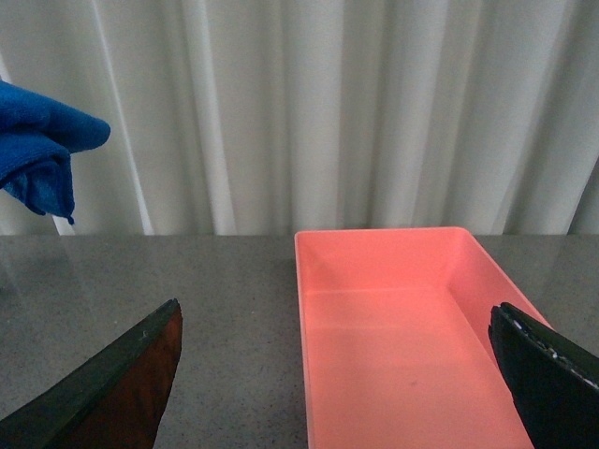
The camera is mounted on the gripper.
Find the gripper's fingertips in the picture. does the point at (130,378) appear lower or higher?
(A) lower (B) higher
A

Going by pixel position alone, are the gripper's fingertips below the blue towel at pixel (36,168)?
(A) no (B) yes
B

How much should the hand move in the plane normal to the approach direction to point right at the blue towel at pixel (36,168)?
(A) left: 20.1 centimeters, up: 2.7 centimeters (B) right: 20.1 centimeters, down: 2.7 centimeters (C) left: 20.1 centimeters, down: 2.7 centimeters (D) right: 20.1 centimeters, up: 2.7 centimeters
C

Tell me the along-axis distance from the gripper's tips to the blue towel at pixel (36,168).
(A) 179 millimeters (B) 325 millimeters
A

